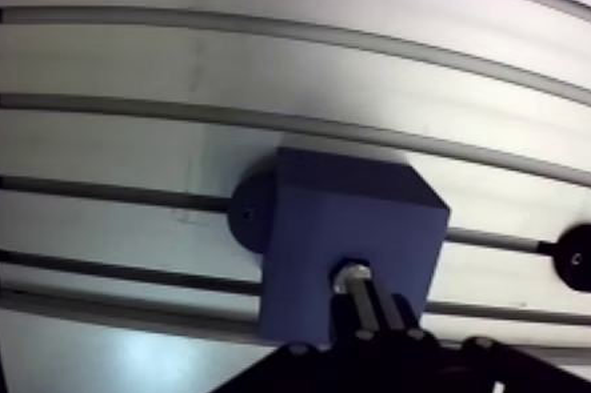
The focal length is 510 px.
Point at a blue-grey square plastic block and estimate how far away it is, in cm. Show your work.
Position in the image: (362, 211)
Opposite edges: (269, 242), (435, 264)
Span in the image = sqrt((435 - 269)^2 + (264 - 242)^2) = 167 px
Real span: about 7.4 cm
Distance from the camera = focal length * real span / span in the image = 510 * 7.4 / 167 = 22.6 cm
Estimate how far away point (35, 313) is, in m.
0.30
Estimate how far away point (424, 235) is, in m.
0.21
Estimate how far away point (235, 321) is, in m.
0.31
